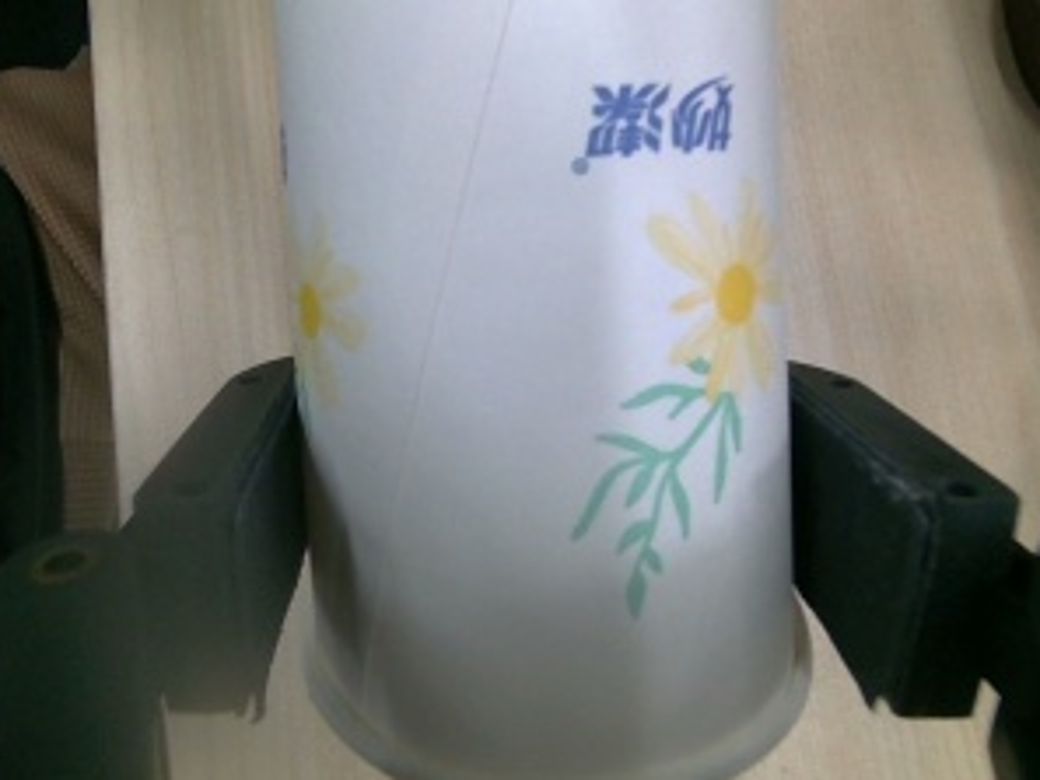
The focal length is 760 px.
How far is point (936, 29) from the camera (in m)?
0.160
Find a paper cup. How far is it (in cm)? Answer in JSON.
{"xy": [534, 89], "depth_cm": 5.5}
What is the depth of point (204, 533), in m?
0.062
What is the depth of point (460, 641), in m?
0.064
